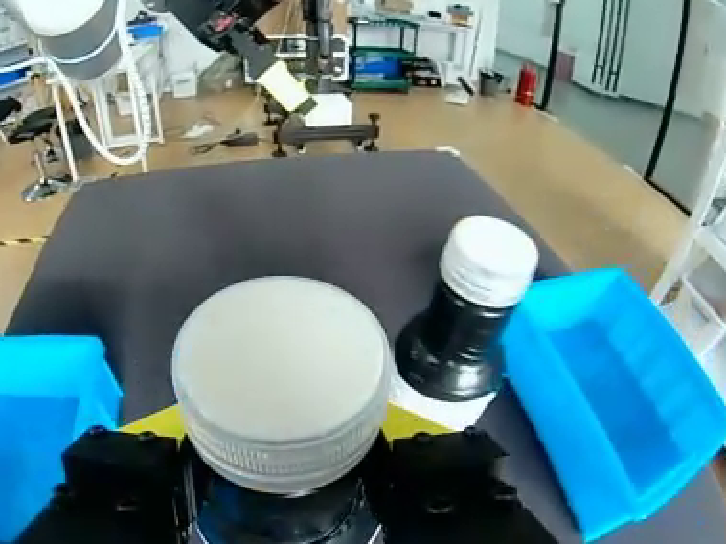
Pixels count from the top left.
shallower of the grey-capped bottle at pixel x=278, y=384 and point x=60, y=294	grey-capped bottle at pixel x=278, y=384
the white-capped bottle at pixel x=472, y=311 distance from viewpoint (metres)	0.169
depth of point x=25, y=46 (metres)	2.381
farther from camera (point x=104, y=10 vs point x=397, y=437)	point x=104, y=10
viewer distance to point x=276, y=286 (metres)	0.087
